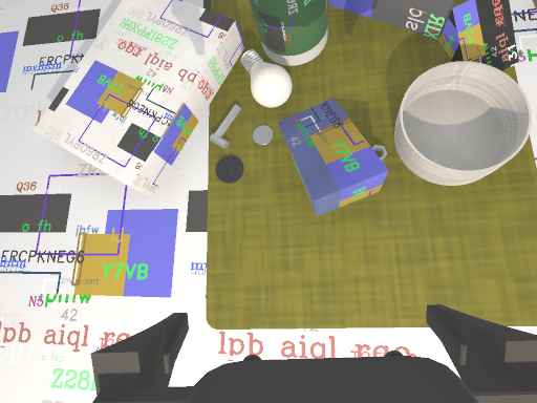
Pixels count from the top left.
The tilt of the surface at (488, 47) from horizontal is 38 deg.
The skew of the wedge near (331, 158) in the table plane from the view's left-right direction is 69 deg.
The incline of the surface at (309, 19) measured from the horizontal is 90 deg.
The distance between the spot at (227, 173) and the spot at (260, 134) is 4.6 centimetres.
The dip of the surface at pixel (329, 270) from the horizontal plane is 0 deg.
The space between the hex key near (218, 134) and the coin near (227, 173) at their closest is 0.7 centimetres.
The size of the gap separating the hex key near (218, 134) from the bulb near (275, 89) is 1.7 centimetres.
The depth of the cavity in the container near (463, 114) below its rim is 3.6 centimetres.
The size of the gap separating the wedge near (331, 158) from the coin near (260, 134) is 0.7 centimetres.
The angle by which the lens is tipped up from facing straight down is 17 deg.
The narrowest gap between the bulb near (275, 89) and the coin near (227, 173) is 5.1 centimetres.
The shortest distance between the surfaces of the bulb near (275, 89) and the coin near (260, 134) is 1.6 centimetres.
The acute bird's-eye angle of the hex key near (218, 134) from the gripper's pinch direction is 54 deg.
